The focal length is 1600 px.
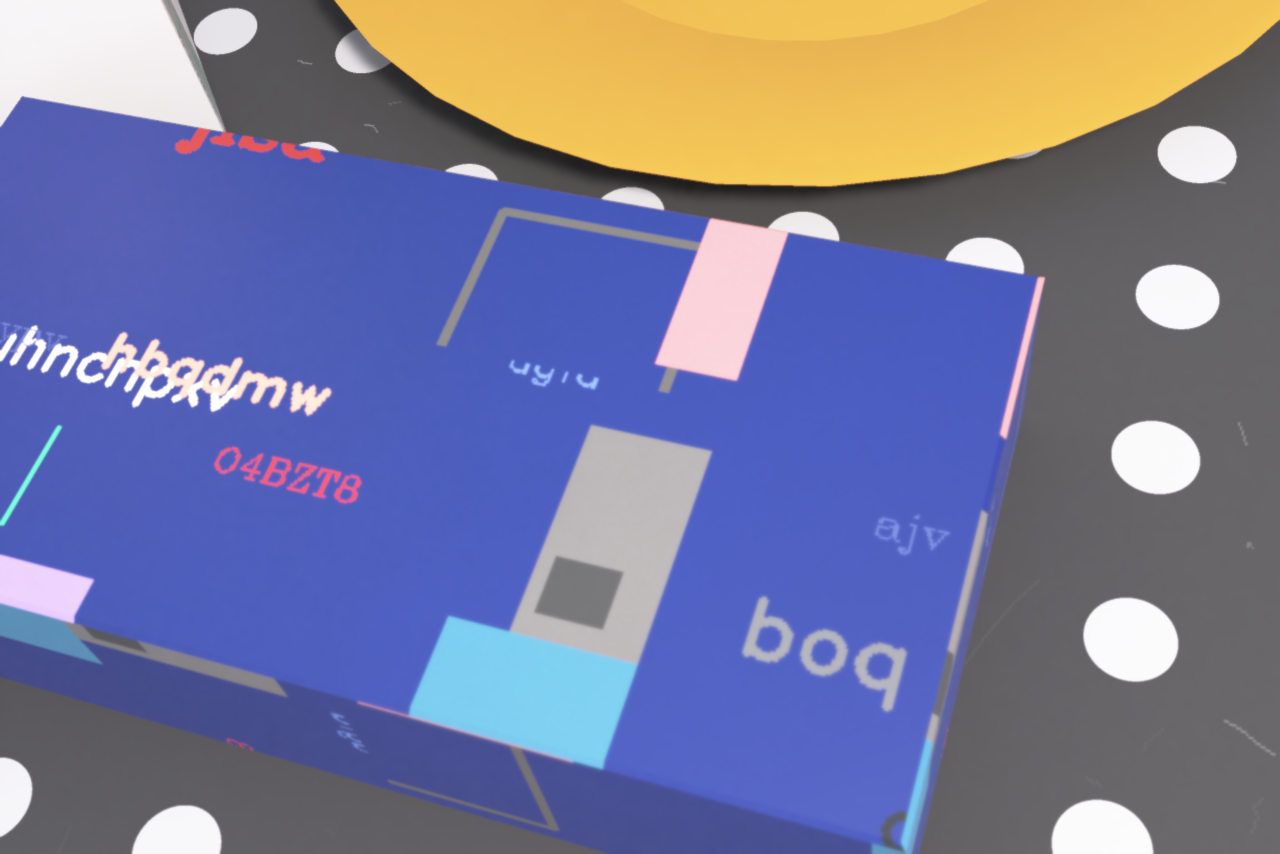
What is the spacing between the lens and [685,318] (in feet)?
0.77

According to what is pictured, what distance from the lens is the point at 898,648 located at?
0.20 meters

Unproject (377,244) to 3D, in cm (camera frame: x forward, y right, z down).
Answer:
(24.8, -4.1, -2.8)

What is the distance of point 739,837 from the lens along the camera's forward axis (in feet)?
0.67

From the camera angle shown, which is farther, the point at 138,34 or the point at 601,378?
the point at 138,34

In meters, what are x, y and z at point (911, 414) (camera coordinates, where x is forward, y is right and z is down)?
(0.220, 0.037, -0.002)

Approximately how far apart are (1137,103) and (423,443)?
0.14 metres

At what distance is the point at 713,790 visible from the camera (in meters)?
0.19

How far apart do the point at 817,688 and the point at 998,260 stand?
4.32 inches

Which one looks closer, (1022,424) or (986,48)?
(1022,424)

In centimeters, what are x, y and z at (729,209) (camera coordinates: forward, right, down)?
(29.4, 1.6, -4.0)

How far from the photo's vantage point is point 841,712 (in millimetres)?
198

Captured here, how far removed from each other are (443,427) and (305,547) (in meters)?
0.03

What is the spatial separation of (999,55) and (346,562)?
0.16 m

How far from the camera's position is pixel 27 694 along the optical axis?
256 millimetres

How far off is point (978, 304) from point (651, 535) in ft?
0.19

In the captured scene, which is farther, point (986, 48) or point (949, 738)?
point (986, 48)

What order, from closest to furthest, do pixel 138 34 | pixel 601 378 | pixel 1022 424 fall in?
1. pixel 601 378
2. pixel 1022 424
3. pixel 138 34

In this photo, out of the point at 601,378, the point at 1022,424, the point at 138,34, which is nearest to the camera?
the point at 601,378

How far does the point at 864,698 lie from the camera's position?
0.20 meters

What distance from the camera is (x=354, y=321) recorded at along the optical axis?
0.787 feet

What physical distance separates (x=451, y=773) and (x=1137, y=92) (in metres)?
0.16

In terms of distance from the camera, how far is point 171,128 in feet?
0.88
